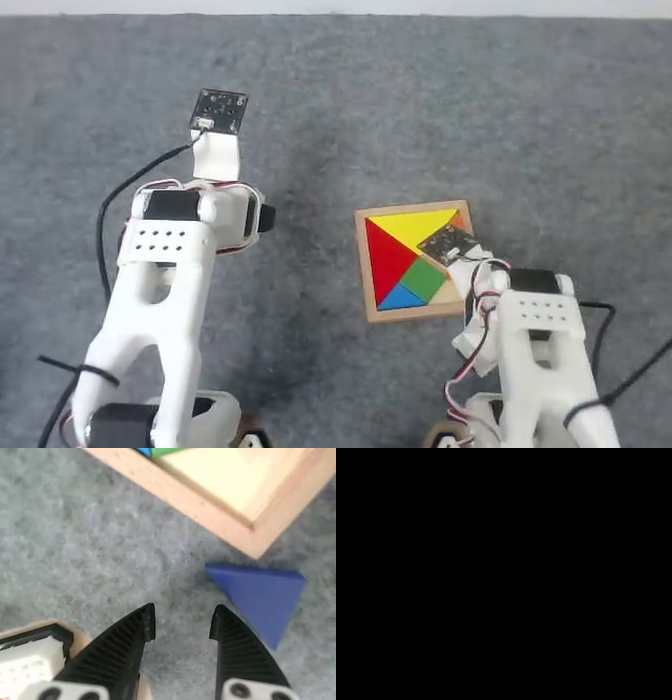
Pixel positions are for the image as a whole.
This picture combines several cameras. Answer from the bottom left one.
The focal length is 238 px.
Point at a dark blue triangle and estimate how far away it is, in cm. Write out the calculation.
Pixel: (261, 595)
Edge pixels: (238, 608), (285, 571)
Span in pixels = sqrt((285 - 238)^2 + (608 - 571)^2) = 60 px
Physical span ≈ 3.2 cm
Distance = focal length * physical span / span in pixels = 238 * 3.2 / 60 = 12.7 cm
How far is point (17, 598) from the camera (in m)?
0.14
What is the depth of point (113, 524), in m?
0.12
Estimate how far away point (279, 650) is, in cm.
15.5
